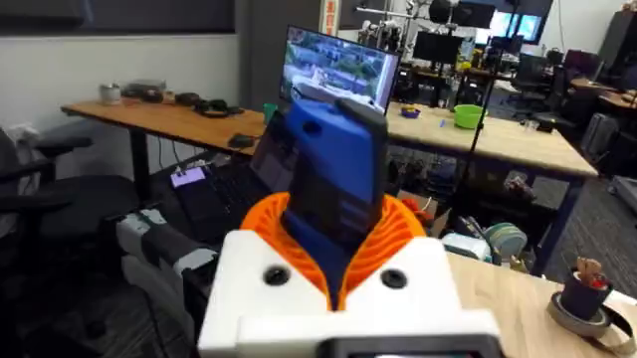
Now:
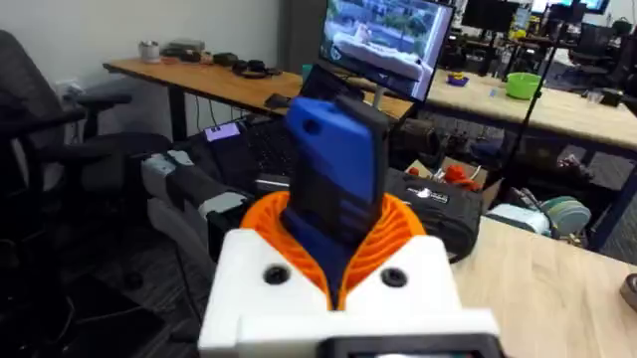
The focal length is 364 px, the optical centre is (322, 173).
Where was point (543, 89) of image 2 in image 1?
[487, 119]
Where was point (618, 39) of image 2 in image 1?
[552, 67]
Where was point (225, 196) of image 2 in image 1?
[197, 252]
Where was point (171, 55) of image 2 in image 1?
[132, 96]
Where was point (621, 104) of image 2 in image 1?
[555, 131]
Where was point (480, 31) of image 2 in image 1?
[430, 63]
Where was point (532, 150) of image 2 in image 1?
[482, 174]
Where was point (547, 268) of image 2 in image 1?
[488, 293]
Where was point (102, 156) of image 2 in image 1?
[63, 204]
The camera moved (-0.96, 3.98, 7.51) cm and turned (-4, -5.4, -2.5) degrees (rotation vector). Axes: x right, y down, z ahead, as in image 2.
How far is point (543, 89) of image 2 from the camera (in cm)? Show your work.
Match in image 1: (487, 119)
Lens distortion: small
With the camera's turn undone = (487, 119) rotated by (4, 5.4, 2.5) degrees = (536, 98)
Parallax in y = 98 - 89 = 9 px, too small to triangulate
Estimated depth ≈ 261.5 cm
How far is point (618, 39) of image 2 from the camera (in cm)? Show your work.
Match in image 1: (552, 67)
Lens distortion: small
With the camera's turn undone = (552, 67) rotated by (4, 5.4, 2.5) degrees = (615, 42)
Parallax in x = 615 - 618 = -3 px, too small to triangulate
Estimated depth ≈ 539.9 cm
